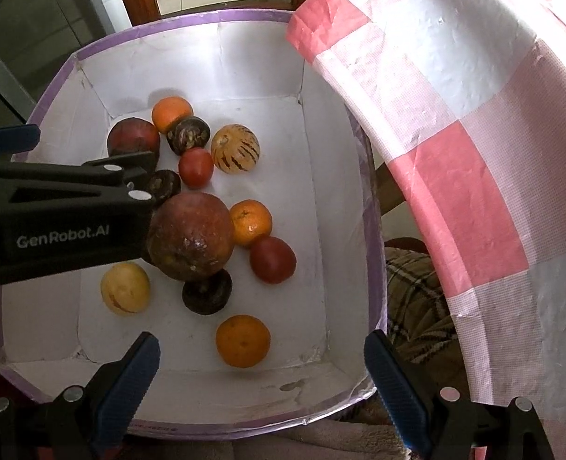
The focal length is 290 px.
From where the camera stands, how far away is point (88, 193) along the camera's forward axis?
6.9 cm

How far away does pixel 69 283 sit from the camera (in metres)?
0.210

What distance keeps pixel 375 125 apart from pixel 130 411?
5.25 inches

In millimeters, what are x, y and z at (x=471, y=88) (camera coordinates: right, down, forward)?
(66, -51, 75)

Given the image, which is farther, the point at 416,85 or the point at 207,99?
the point at 207,99

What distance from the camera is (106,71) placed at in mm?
228

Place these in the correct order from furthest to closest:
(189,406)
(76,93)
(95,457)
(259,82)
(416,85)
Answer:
(259,82) > (76,93) > (189,406) > (416,85) > (95,457)

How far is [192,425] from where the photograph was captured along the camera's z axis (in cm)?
11.2

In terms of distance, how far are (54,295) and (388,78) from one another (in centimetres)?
28.4

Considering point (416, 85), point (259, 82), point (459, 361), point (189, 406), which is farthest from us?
point (259, 82)

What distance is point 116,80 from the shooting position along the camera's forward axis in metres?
0.246

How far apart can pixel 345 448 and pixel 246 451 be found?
0.071 m

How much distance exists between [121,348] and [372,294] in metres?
0.218

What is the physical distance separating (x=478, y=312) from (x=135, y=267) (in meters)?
0.234

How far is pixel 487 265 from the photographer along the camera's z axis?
0.083 m

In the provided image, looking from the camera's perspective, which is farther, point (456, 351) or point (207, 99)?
point (207, 99)

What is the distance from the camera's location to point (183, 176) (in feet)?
0.823

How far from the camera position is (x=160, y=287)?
23.3 cm

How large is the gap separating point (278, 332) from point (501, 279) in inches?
7.28

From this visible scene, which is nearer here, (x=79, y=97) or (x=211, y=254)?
(x=211, y=254)

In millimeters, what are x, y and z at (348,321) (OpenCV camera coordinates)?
(45, 61, 183)

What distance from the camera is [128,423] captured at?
0.064m

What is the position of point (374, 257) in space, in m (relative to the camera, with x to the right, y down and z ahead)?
(0.047, 0.013, 0.140)
